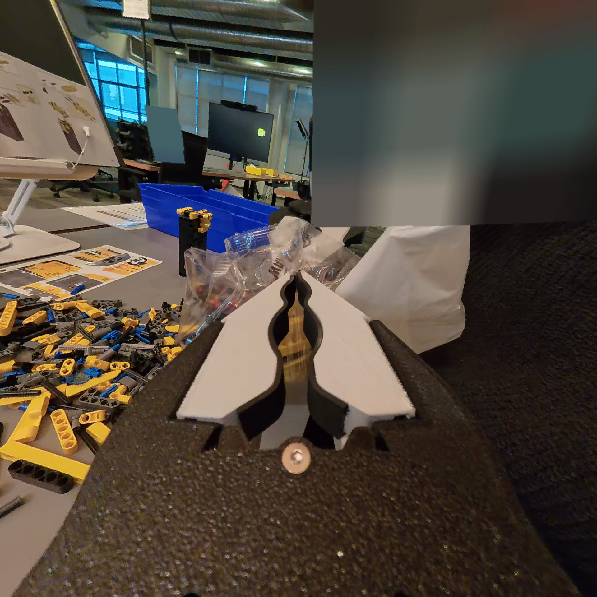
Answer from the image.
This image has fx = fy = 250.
### how much further is the spot at x=212, y=223 than the spot at x=187, y=292 from the cam
Reply in plain English.
Estimated 36.7 cm.

### Is the spot at x=465, y=398 less than 40 cm out from the lens?
Yes.

### Along the viewing direction, how far away is the spot at x=82, y=314? Reply in plain English.
Looks like 29.6 cm.

